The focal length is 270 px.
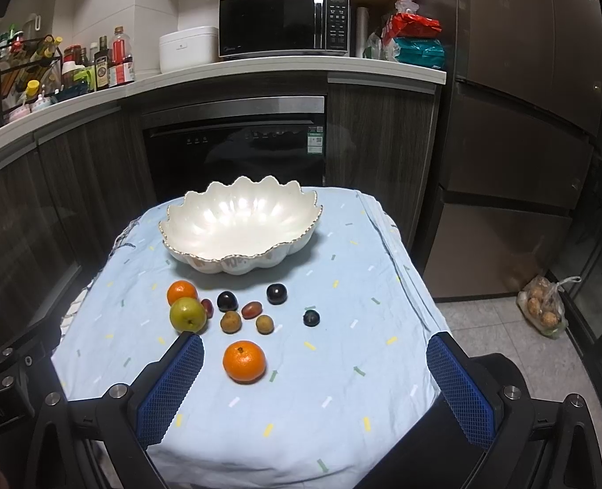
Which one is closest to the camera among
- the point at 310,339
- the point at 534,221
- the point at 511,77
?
the point at 310,339

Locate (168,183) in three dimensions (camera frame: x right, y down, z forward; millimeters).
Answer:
(-453, -207, 835)

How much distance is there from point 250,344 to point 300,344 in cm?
6.5

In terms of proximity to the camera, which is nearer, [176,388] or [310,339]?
[176,388]

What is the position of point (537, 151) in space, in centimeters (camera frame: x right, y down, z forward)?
(73.6, -30.2, 57.6)

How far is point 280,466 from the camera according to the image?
188 mm

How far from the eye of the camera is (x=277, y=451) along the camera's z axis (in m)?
0.20

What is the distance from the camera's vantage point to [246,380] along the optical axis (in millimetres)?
254

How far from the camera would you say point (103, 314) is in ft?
1.09

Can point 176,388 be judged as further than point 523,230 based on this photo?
No

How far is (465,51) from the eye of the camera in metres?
0.47

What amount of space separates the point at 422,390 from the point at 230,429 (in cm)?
20.4

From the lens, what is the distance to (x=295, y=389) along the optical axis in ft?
0.84

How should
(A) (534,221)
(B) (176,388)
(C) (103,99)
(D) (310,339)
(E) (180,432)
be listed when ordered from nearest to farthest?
(B) (176,388) < (E) (180,432) < (D) (310,339) < (C) (103,99) < (A) (534,221)

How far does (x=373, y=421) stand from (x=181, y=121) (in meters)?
0.85

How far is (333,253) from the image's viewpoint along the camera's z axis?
452 mm

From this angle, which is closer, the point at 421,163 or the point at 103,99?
the point at 103,99

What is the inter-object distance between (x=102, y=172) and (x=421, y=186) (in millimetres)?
978

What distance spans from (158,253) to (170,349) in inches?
16.91

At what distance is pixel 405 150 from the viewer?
74.1cm

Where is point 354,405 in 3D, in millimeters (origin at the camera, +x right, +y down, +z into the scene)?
(53, 162, 237)

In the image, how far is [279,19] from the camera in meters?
0.66

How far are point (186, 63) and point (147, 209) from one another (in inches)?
22.15
